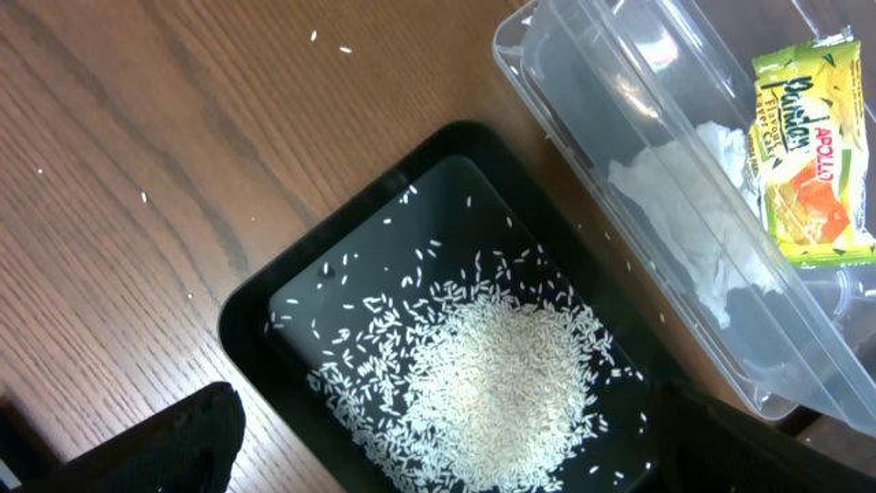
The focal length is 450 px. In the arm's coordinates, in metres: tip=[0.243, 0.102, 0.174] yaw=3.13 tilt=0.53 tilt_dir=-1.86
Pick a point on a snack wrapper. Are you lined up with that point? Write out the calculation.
Snack wrapper: pixel (808, 137)
Spot straight below the gripper: (392, 316)
Error right in the image ≈ 0.234 m
Error up in the image ≈ 0.108 m
Image right, in the arm's axes = (cos(yaw), sin(yaw)) = (cos(3.13), sin(3.13)) = (-1.000, 0.012)
Image up, in the arm's axes = (-sin(yaw), cos(yaw)) = (-0.012, -1.000)
Move = error right × image right + error up × image up = 0.234 × (-1.000, 0.012) + 0.108 × (-0.012, -1.000) = (-0.235, -0.105) m
New position = tip + move = (0.243, 0.102) + (-0.235, -0.105) = (0.008, -0.003) m
Length of the move = √((-0.235)² + (-0.105)²) = 0.257 m
Lined up (within 0.02 m)? 0.257 ≥ 0.02, so no
